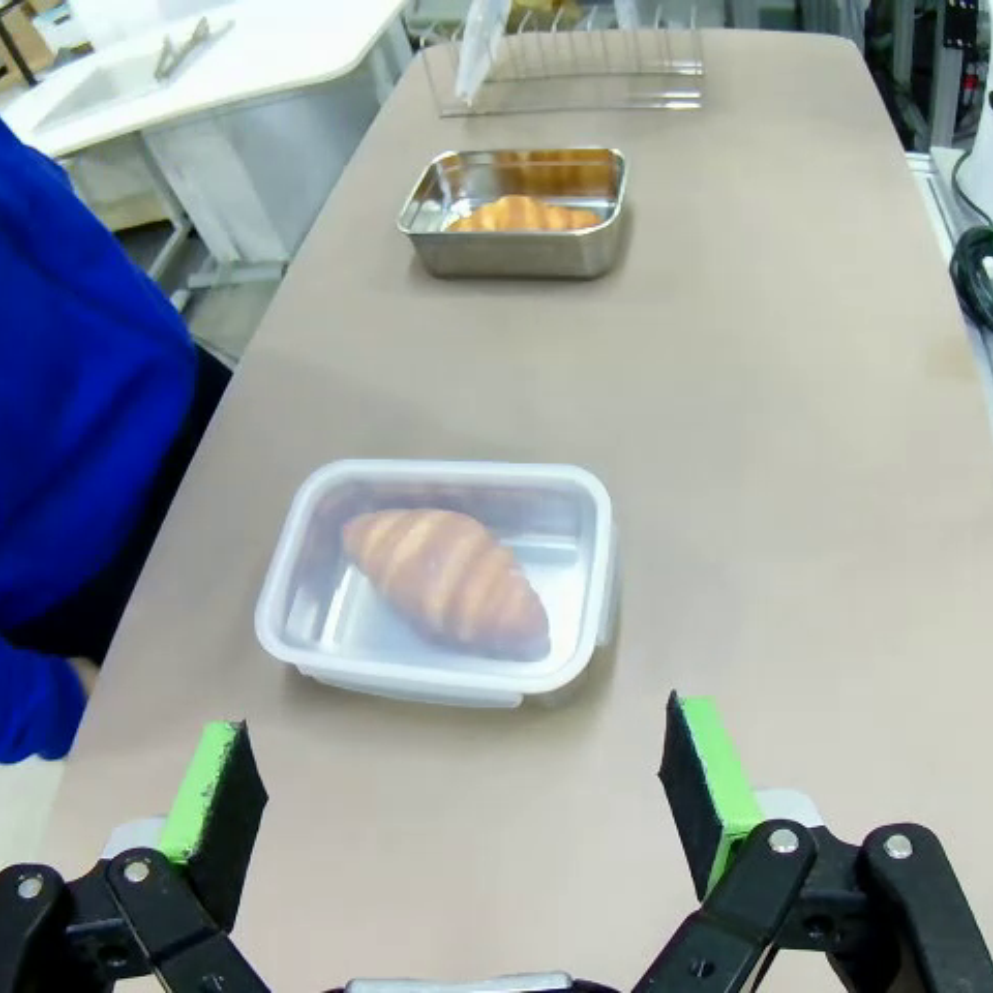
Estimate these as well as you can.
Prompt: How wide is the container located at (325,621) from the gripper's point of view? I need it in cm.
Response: 13.6 centimeters

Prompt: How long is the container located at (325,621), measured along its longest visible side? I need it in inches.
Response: 7.7 inches

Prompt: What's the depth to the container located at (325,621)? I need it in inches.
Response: 18.0 inches

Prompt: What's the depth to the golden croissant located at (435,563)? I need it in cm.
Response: 42.1 centimeters

